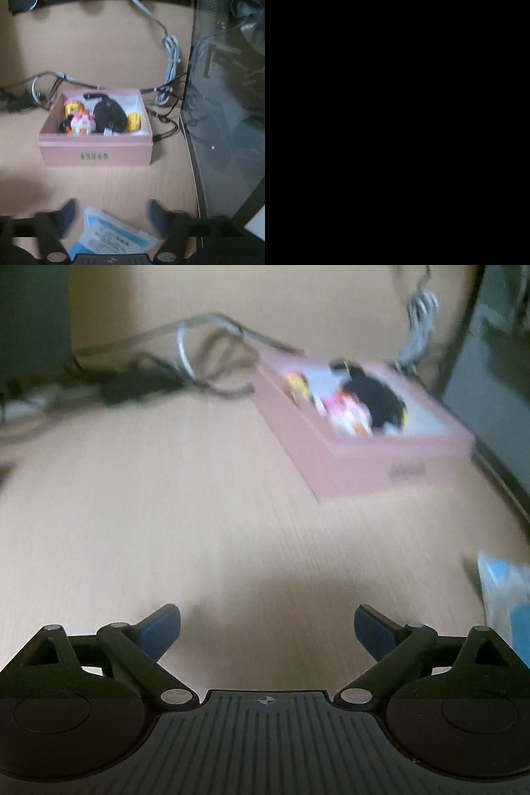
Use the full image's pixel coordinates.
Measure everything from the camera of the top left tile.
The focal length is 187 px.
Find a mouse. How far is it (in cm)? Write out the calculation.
Position in the image: (109, 114)
Endpoints: (94, 114), (126, 114)
Apparent span = 126 − 94 = 32 px
True span ≈ 6.3 cm
Depth = focal length × true span ÷ apparent span = 187 × 6.3 ÷ 32 = 36.8 cm
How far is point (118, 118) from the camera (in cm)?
35.5
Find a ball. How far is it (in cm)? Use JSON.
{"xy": [133, 121], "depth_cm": 39.3}
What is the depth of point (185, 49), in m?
0.375
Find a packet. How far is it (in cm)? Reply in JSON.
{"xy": [112, 234], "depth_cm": 23.4}
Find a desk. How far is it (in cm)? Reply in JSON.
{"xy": [109, 184], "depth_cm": 29.9}
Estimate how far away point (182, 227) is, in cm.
7.7
